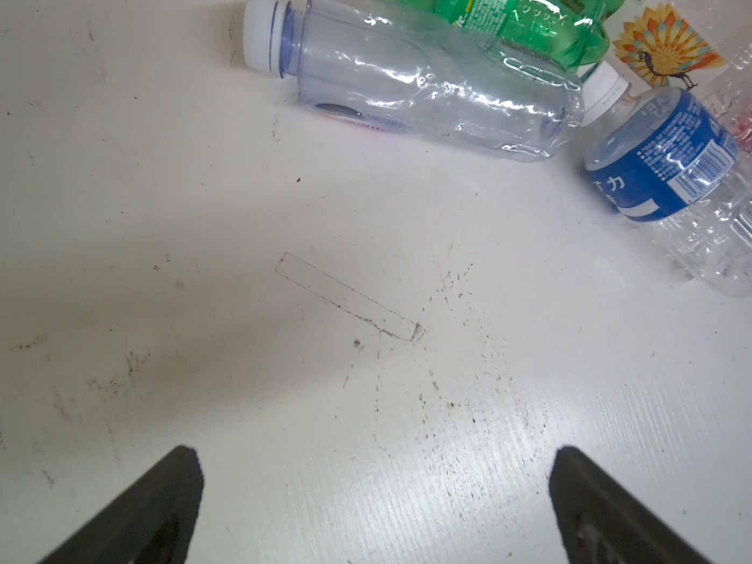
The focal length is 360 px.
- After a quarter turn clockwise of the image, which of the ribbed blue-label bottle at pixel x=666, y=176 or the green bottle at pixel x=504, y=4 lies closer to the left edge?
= the ribbed blue-label bottle
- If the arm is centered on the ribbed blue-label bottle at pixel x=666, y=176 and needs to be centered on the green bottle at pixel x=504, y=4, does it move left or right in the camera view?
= left
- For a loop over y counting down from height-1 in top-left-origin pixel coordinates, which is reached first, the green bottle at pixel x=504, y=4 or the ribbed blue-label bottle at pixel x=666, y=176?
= the ribbed blue-label bottle
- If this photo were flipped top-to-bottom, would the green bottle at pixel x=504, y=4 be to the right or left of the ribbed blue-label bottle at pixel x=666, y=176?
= left
